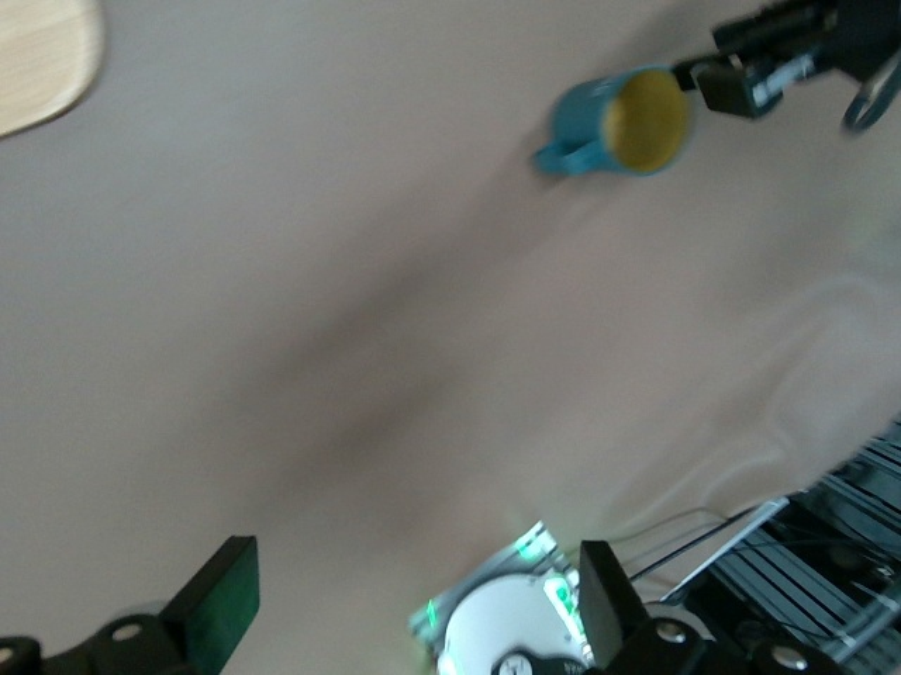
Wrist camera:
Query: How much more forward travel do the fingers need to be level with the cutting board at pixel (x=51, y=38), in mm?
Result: 221 millimetres
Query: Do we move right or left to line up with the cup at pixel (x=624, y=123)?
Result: right
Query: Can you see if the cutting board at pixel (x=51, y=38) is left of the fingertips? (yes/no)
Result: yes
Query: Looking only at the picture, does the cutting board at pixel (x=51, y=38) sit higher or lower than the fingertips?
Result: higher
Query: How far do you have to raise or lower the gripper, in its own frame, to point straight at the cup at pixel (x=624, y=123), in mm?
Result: 224 millimetres up
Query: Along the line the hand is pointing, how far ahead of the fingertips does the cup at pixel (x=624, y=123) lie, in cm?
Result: 32.2 centimetres
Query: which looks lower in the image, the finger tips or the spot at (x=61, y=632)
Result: the spot at (x=61, y=632)
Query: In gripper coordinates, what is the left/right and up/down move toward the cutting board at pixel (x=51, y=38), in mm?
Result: 260 millimetres to the left; 248 millimetres up
